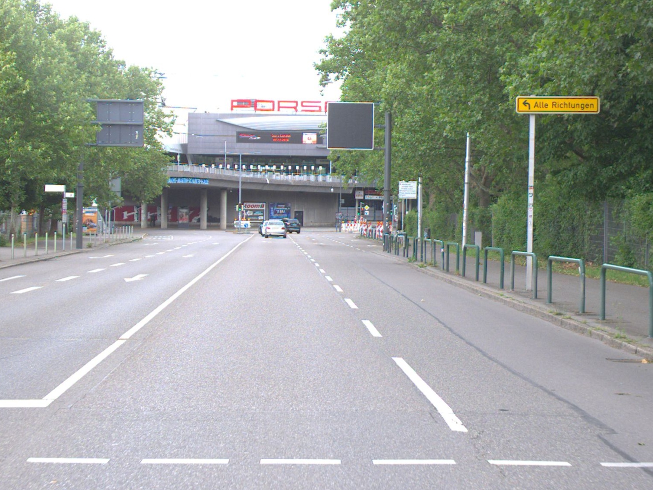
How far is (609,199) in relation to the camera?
148ft

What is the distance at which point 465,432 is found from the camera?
10807 millimetres

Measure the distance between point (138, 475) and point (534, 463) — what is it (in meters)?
2.56

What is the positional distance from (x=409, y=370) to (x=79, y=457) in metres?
6.38

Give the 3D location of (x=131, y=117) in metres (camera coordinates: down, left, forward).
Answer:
(-6.54, 10.05, 76.57)

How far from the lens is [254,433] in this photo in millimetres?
10620

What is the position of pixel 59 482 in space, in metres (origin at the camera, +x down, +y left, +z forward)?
(1.36, 1.54, 8.56)

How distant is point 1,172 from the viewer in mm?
71197

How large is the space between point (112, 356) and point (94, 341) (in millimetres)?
1820

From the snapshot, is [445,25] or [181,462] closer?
[181,462]

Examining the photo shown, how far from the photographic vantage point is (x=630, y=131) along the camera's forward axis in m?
44.5

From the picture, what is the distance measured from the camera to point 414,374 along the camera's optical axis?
15110 mm

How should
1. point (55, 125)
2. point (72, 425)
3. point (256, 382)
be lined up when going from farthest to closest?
point (55, 125)
point (256, 382)
point (72, 425)

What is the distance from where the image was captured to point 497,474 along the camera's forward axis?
29.8 feet

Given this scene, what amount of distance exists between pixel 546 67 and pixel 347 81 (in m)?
38.0

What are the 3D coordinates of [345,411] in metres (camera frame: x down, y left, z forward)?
(1.32, -0.15, 11.87)

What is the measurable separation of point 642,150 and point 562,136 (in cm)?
255

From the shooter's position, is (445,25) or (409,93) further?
(409,93)

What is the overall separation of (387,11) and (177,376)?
4154cm

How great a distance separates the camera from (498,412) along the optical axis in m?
12.0

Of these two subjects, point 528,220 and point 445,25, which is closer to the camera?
point 445,25

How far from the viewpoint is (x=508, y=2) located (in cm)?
4305

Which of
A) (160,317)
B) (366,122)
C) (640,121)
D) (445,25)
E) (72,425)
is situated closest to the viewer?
(72,425)
